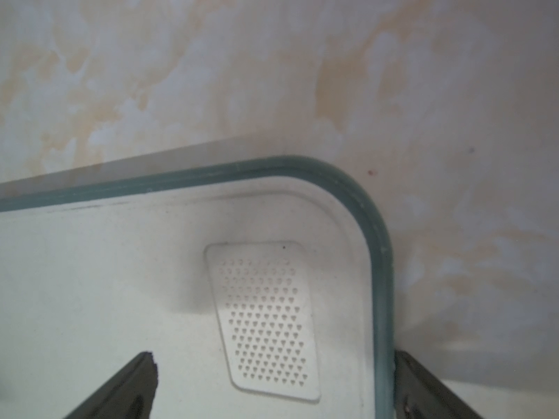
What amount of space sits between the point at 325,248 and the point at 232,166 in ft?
0.155

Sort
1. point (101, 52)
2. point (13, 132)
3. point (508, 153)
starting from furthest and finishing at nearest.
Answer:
point (13, 132), point (101, 52), point (508, 153)

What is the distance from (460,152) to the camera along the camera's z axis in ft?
0.241

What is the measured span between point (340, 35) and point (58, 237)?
0.166 m

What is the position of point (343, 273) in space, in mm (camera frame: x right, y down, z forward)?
(25, 23, 90)

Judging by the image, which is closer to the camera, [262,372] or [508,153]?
[508,153]

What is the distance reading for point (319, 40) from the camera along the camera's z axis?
0.077 metres

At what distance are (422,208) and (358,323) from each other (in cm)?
4.8

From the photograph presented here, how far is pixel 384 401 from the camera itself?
9.9 cm

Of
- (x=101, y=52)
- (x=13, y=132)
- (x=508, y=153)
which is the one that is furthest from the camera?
(x=13, y=132)

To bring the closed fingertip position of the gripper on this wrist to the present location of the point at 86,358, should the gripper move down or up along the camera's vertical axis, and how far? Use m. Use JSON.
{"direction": "down", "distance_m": 0.039}

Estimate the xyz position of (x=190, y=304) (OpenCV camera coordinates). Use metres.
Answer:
(-0.045, 0.045, 0.116)

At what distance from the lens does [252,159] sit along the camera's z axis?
0.302 ft

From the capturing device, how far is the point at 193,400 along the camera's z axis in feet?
0.441

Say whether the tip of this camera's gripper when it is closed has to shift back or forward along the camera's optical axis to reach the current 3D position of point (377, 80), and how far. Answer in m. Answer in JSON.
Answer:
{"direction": "back", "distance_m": 0.019}

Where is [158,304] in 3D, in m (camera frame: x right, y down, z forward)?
(-0.065, 0.047, 0.122)

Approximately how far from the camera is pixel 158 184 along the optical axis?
0.105 metres

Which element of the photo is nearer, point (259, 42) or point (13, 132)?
point (259, 42)

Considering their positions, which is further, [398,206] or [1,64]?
[1,64]

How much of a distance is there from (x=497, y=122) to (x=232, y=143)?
3.34 inches

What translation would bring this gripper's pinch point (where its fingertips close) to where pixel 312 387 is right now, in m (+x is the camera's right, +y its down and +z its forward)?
(0.016, 0.024, 0.014)

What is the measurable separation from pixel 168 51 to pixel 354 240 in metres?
0.097

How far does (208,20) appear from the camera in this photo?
85mm

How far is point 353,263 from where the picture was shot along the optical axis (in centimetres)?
8.8

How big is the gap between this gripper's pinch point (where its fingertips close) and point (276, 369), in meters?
0.025

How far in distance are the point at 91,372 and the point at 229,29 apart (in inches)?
8.20

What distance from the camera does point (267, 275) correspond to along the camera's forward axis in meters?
0.100
